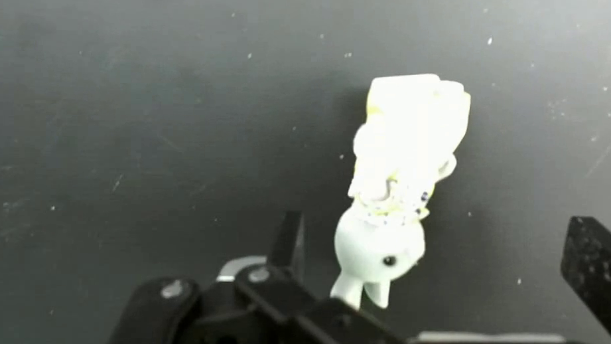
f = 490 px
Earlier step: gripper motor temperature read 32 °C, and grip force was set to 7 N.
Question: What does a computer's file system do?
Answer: It organizes how files are stored, named and found on a storage device.

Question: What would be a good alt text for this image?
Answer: A pale figurine with a rounded head and dark eye lies on a dark surface near black gripper parts.

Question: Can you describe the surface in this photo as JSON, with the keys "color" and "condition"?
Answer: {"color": "dark grey", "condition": "scuffed, with small pale specks"}

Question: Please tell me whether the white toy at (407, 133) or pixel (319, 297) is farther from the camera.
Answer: pixel (319, 297)

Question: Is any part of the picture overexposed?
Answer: Yes, much of the pale figurine is so bright that its details are washed out.

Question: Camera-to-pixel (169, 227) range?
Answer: 212 mm

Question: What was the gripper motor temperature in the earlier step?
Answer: 32 °C

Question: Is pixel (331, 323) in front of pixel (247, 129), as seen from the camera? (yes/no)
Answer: yes

